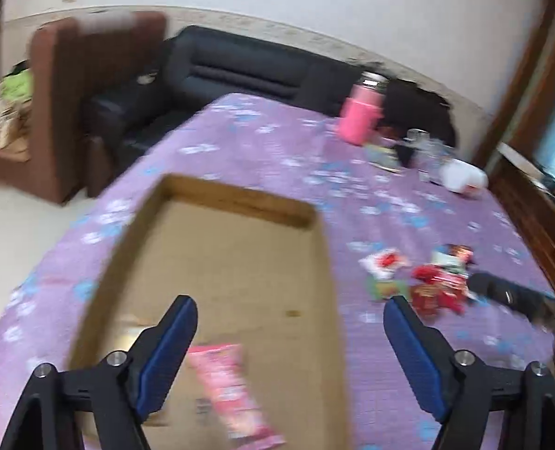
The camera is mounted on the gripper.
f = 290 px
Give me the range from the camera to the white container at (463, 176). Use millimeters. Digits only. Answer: 607
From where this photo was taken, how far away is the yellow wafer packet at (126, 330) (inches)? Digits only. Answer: 8.1
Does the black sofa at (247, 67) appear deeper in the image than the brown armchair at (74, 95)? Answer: Yes.
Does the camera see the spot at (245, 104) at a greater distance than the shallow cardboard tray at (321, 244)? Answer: Yes.
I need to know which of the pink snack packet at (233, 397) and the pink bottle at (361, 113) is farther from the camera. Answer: pink bottle
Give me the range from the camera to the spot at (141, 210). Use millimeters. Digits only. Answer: 283
